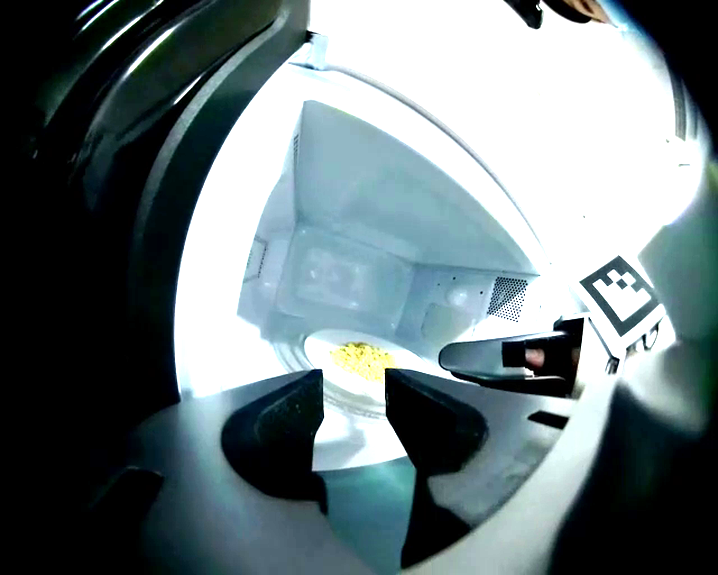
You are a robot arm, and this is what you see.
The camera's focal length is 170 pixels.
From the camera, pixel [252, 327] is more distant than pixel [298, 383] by 89 mm.
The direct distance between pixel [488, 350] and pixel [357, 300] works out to 280 mm.
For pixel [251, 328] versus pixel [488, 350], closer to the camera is pixel [488, 350].
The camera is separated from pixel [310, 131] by 69 mm.
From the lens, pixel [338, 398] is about 121 mm away.
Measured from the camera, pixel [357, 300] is 365 mm away.
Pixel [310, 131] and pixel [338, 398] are 179 mm apart.
